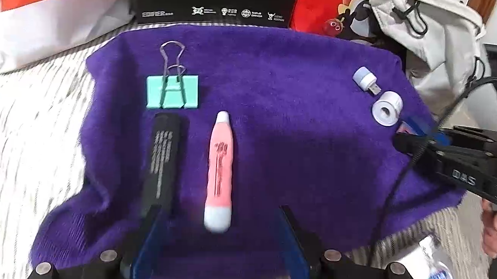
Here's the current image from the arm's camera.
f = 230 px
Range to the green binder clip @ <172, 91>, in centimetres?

18.1 centimetres

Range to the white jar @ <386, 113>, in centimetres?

19.7 centimetres

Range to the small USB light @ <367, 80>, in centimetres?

21.7 centimetres

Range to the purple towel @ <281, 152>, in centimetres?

17.5 centimetres

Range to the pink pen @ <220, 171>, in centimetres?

14.9 centimetres

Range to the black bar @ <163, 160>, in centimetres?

15.0 centimetres

